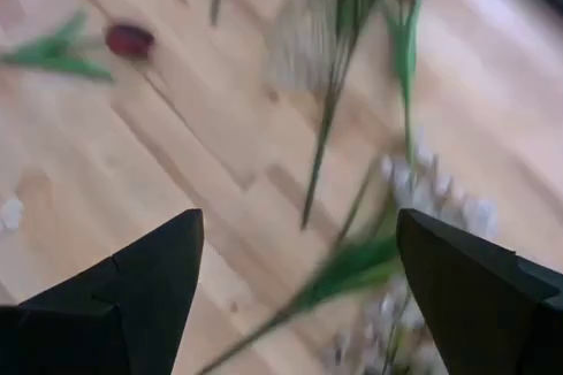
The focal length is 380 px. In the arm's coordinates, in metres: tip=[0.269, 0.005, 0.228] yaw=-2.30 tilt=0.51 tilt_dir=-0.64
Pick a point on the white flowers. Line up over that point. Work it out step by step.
White flowers: at (426, 192)
Going straight down, the gripper lands at: (299, 223)
Error right in the picture ≈ 0.122 m
Error up in the picture ≈ 0.029 m
Picture right, in the arm's axes = (cos(yaw), sin(yaw)) = (cos(-2.30), sin(-2.30)) = (-0.666, -0.746)
Picture up, in the arm's axes = (-sin(yaw), cos(yaw)) = (0.746, -0.666)
Move = error right × picture right + error up × picture up = 0.122 × (-0.666, -0.746) + 0.029 × (0.746, -0.666) = (-0.060, -0.110) m
Goal = tip + move = (0.269, 0.005) + (-0.060, -0.110) = (0.209, -0.105) m
Length of the move = √((-0.060)² + (-0.110)²) = 0.125 m
Already lined up (within 0.02 m)? 0.125 ≥ 0.02, so no
